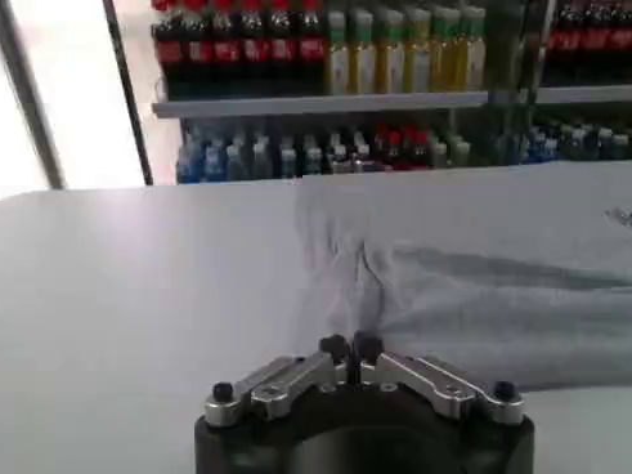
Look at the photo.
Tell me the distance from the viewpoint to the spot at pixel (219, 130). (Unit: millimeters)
Roughly 1215 millimeters.
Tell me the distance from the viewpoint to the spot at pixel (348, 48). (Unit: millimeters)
Roughly 1090 millimeters.
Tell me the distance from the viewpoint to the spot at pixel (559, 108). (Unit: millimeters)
Roughly 1256 millimeters.
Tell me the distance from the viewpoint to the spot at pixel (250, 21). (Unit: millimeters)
Roughly 1047 millimeters.
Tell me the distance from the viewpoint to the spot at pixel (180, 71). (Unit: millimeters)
Roughly 1064 millimeters.
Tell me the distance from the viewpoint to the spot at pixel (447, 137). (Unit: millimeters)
Roughly 1202 millimeters.
